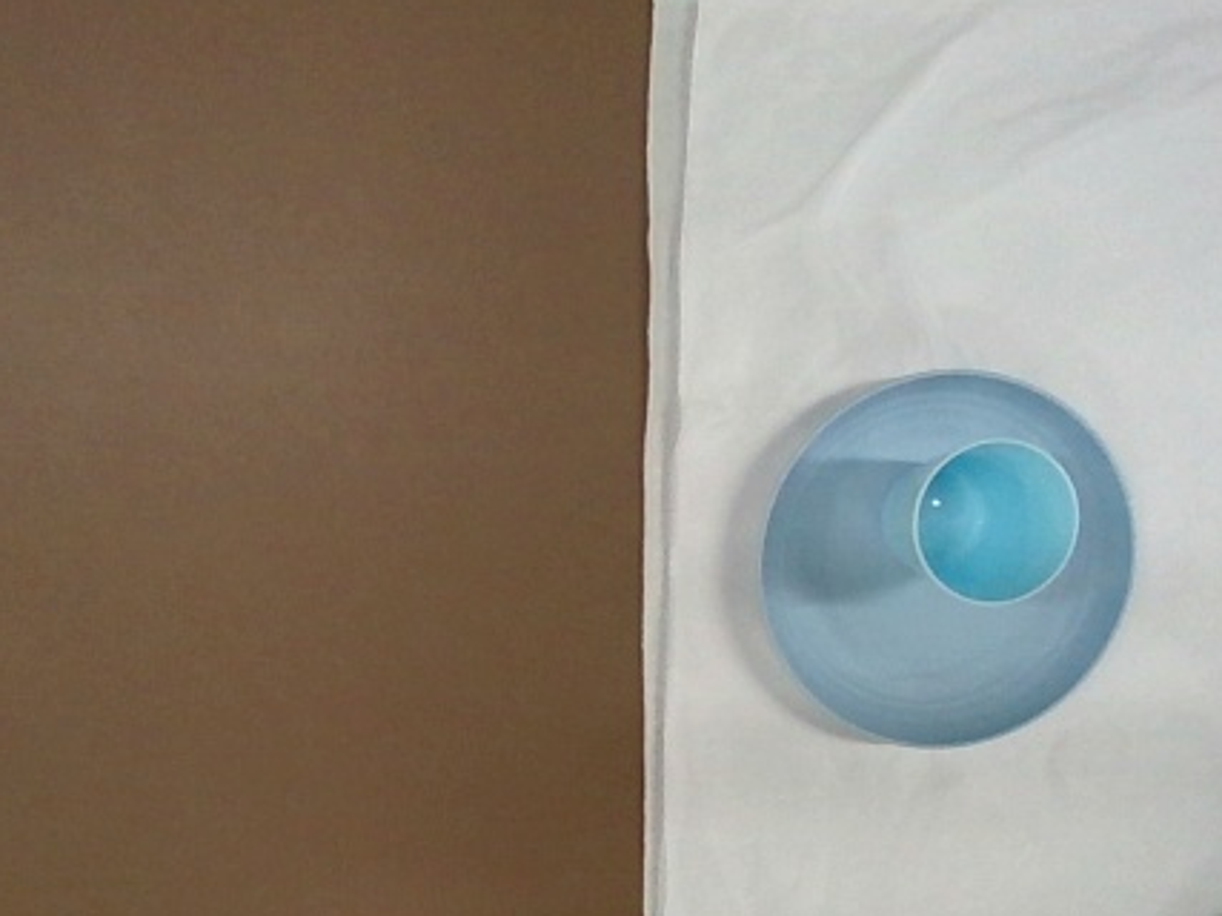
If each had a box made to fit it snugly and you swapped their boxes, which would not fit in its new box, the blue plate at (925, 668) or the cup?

The blue plate.

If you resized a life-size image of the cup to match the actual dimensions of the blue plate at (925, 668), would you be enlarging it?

Yes.

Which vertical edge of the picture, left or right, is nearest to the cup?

Right.

